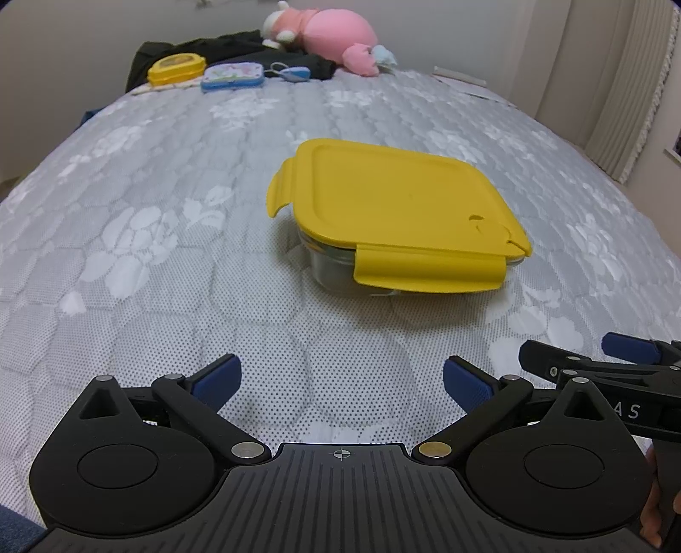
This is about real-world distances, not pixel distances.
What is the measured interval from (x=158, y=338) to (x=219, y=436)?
160 millimetres

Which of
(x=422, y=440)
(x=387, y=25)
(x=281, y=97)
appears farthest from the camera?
(x=387, y=25)

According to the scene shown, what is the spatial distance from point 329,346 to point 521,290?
197 millimetres

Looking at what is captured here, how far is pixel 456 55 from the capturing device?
3.524 feet

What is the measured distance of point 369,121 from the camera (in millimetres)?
527

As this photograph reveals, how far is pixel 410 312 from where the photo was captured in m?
0.247

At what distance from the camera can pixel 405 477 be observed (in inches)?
2.08

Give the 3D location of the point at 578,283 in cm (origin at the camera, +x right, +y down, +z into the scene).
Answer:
(28.2, 0.3, 30.1)

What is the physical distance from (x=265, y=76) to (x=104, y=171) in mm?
535

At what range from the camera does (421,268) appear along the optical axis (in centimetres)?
19.7

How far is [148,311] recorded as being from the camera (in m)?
0.205

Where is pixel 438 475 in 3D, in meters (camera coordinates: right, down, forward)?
(0.019, 0.039, 0.052)

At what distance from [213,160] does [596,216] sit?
0.643 m

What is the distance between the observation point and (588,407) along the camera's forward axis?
0.068m

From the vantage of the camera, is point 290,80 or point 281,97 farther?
point 290,80

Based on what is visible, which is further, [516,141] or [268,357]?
[516,141]

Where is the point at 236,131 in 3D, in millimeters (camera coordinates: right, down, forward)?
(-161, -229, 432)

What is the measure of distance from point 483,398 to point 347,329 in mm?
134

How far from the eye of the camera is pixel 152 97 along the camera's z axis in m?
0.560

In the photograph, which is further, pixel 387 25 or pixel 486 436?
pixel 387 25

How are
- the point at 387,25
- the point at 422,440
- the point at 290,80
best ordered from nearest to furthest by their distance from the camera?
the point at 422,440
the point at 290,80
the point at 387,25

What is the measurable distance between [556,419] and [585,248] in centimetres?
42.5

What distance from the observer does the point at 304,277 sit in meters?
0.253
